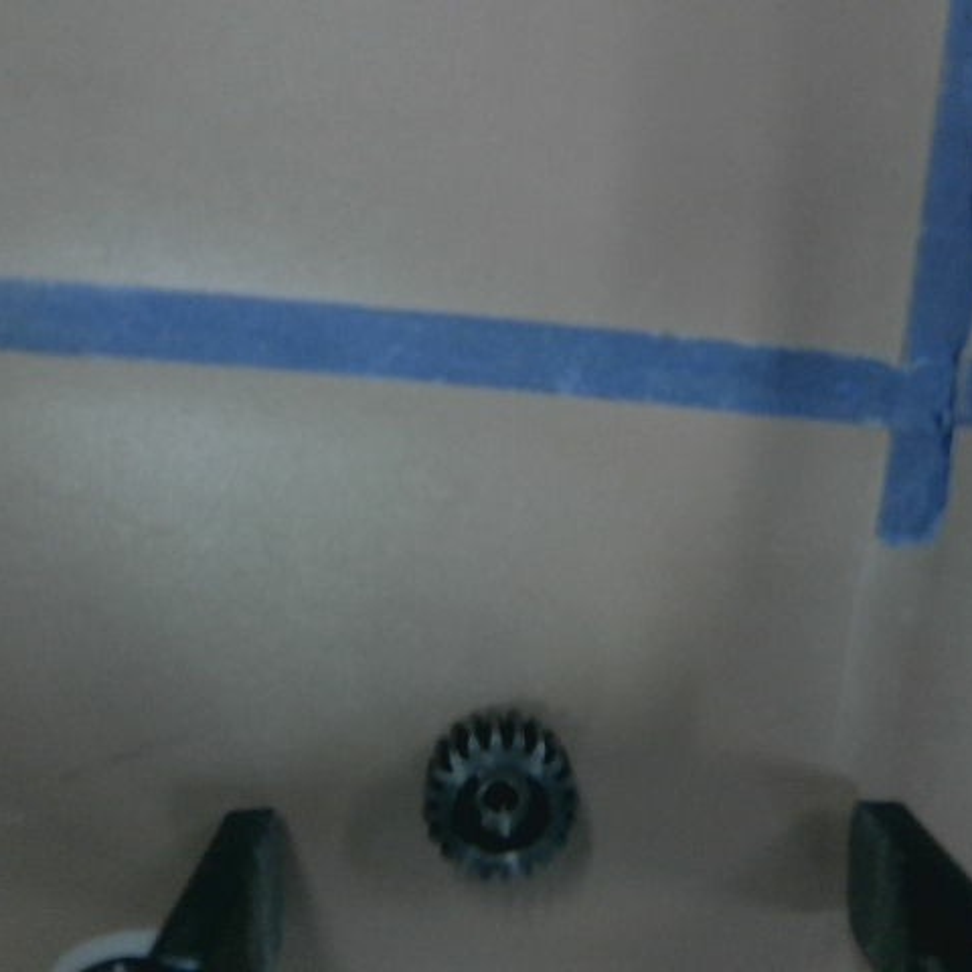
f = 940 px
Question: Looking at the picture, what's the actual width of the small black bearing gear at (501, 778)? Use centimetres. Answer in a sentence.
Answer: A grasp on the small black bearing gear at (501, 778) requires a jaw opening of about 2.2 centimetres.

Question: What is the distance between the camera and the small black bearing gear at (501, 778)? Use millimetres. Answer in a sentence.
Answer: Looking through the camera, the small black bearing gear at (501, 778) is about 136 millimetres away.

